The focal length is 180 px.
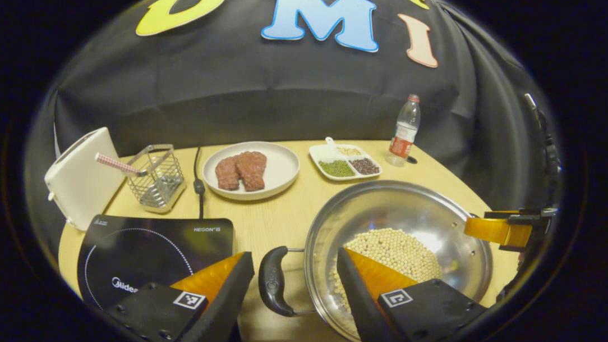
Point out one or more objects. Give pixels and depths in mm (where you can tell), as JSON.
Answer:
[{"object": "table", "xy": [268, 218], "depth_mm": 288}, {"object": "induction cooktop", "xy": [144, 249]}]

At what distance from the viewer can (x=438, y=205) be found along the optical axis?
22.8 cm

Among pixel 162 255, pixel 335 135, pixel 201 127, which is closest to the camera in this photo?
pixel 162 255

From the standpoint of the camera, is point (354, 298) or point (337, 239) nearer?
point (354, 298)

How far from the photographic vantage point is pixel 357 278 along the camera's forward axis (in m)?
0.098

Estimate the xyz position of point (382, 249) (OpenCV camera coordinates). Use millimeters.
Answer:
(113, 123, 214)

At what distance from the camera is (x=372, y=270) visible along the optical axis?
0.347 ft

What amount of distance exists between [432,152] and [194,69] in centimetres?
94.4

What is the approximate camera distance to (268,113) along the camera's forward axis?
1.579ft

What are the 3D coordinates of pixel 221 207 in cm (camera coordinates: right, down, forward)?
(-15.0, 7.6, 29.8)

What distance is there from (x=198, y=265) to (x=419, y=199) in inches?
12.84

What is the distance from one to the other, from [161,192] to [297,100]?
0.431 metres

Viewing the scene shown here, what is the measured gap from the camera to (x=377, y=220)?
0.818ft

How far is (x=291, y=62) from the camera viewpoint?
0.408 meters

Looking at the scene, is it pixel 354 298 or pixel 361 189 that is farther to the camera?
pixel 361 189

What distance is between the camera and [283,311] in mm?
96

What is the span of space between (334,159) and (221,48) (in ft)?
1.518

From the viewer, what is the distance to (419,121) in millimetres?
404
